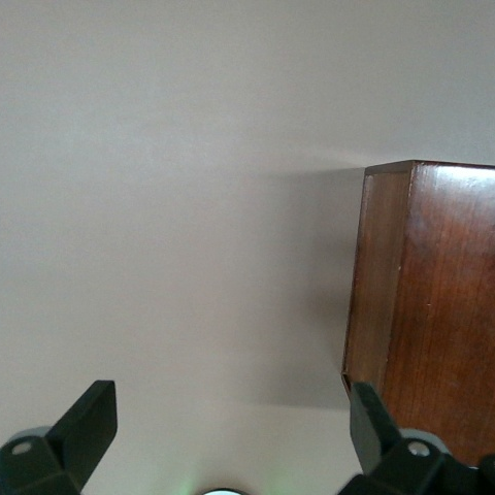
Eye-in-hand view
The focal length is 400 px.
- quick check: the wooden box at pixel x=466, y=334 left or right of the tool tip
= right
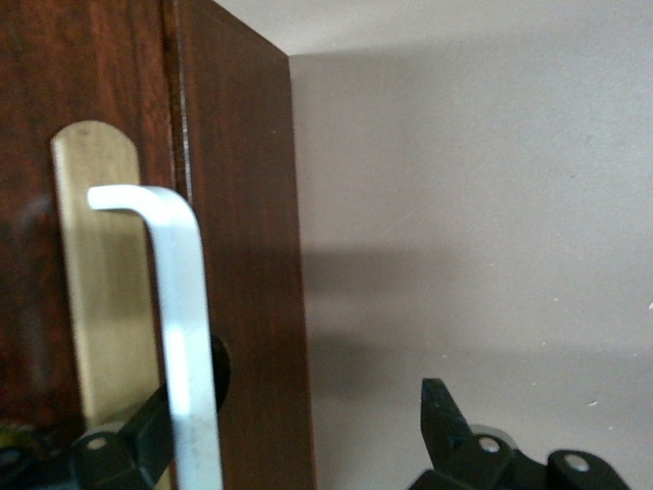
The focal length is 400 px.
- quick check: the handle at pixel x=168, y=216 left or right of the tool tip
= left
